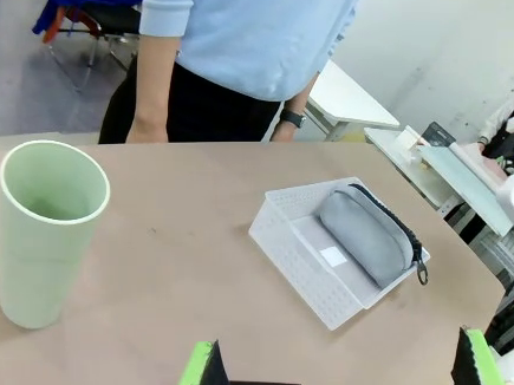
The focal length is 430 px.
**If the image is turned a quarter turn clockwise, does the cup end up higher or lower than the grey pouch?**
higher

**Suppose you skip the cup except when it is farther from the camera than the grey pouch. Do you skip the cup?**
yes

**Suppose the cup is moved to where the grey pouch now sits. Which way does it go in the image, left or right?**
right

